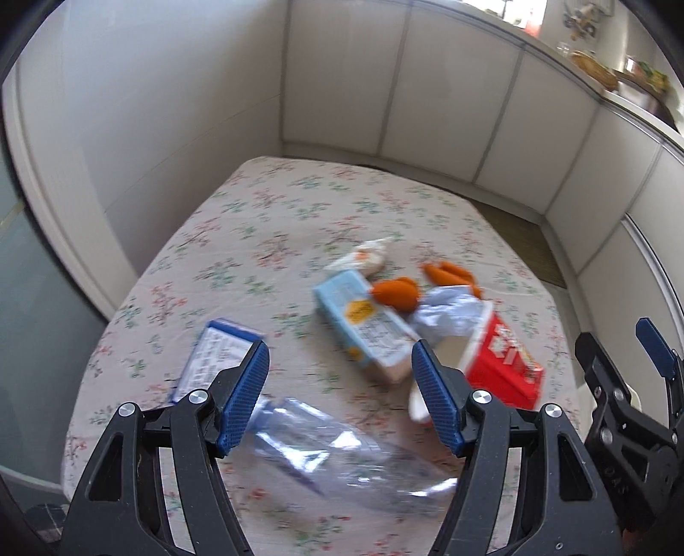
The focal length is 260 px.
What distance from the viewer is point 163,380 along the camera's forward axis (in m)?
0.202

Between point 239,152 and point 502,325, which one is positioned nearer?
point 502,325

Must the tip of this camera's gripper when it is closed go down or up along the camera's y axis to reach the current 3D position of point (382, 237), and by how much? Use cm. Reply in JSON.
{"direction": "up", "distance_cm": 9.2}

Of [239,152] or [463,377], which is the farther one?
[239,152]

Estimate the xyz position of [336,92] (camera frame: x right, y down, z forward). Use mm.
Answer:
(-18, -667, 767)

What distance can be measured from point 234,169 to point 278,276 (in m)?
0.567

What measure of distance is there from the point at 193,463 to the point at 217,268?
282 mm

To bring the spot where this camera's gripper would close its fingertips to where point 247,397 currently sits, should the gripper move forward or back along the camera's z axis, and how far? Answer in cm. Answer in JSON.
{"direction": "back", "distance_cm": 4.9}

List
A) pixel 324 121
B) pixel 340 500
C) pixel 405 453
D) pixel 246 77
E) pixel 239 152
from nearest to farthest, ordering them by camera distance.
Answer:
pixel 340 500 < pixel 405 453 < pixel 246 77 < pixel 239 152 < pixel 324 121

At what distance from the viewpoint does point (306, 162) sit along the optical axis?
0.464 m

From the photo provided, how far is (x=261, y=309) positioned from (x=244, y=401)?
0.199m

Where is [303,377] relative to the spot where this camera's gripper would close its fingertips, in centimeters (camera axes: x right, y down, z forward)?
(-3.5, 5.6, 10.0)

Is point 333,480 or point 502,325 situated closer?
point 333,480

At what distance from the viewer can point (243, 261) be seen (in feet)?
1.002

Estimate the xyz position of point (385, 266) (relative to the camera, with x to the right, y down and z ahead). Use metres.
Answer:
(0.055, -0.017, 0.329)

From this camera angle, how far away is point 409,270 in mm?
331

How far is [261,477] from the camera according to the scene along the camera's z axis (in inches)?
6.54

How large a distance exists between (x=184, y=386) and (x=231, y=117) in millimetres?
679

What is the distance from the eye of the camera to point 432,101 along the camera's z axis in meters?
0.721

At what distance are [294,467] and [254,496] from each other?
4.6cm

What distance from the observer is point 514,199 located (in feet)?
3.042

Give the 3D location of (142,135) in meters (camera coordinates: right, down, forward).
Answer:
(-0.354, -0.257, 0.314)

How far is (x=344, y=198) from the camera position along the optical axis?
0.397 meters

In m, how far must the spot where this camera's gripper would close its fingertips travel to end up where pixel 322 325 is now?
0.141

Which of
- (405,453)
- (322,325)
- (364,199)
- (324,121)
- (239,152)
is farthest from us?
(324,121)

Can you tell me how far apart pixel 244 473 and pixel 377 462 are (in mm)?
114

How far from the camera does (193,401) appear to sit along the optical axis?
0.211 ft
